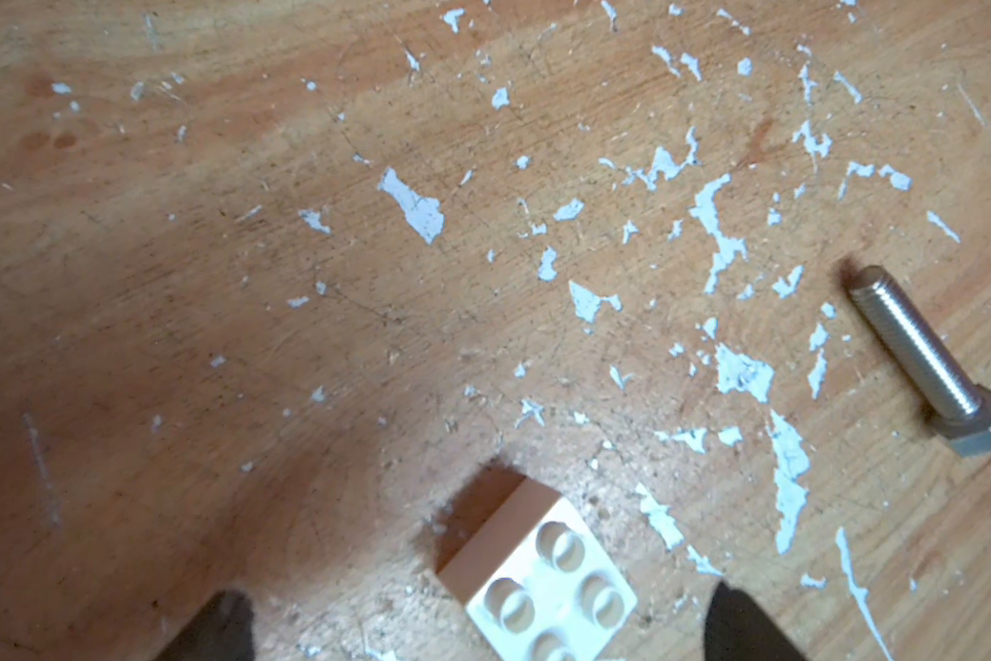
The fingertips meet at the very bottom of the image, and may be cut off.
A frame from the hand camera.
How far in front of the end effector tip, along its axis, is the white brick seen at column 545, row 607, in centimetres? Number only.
3.2
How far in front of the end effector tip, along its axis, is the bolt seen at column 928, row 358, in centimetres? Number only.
10.8
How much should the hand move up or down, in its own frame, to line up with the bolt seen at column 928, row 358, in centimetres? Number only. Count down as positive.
3.3
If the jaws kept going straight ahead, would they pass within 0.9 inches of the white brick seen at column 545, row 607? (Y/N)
N
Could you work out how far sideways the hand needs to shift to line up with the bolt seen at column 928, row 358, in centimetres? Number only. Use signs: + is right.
14.7
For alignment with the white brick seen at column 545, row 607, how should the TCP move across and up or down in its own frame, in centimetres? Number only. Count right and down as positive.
[1.6, 4.1]
